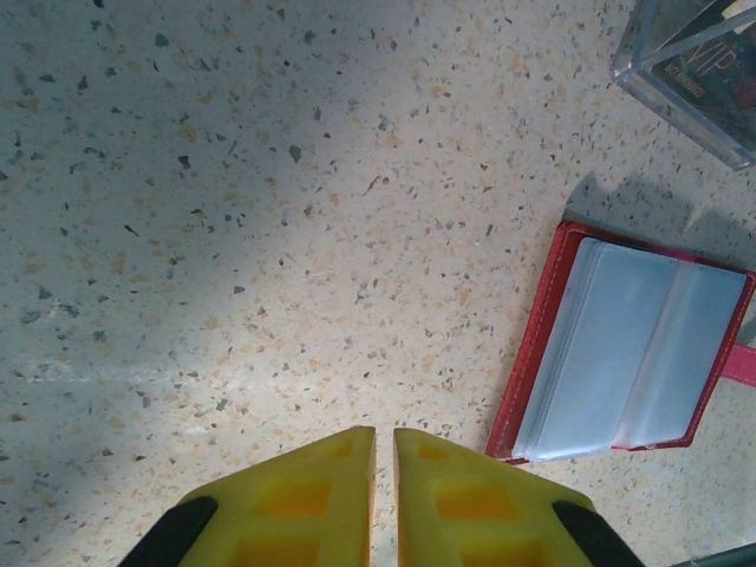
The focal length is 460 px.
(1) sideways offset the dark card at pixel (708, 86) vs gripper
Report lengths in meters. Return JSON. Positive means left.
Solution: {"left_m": -0.119}
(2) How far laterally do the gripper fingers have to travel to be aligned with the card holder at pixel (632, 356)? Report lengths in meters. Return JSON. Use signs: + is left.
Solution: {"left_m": -0.111}
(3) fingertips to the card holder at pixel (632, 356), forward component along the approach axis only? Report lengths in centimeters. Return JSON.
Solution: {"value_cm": 10.2}
